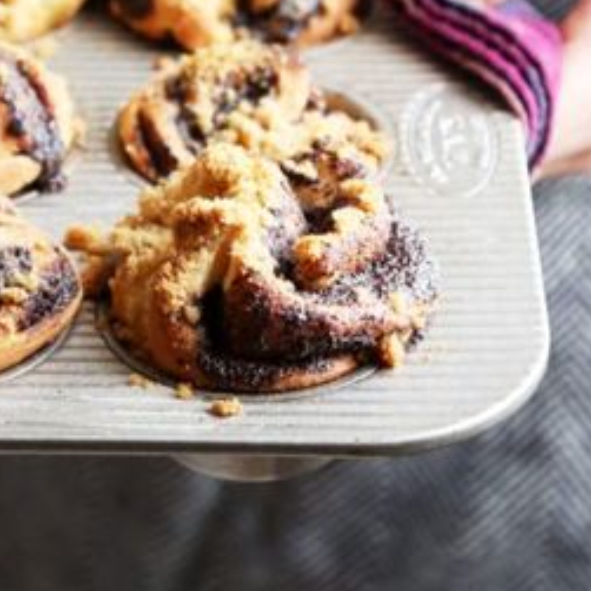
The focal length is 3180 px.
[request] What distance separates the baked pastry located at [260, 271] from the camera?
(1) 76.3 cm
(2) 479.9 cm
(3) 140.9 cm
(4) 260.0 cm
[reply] 1
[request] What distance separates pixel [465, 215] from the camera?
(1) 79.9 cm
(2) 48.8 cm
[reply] 1
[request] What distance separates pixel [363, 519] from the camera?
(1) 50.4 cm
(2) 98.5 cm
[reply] 2
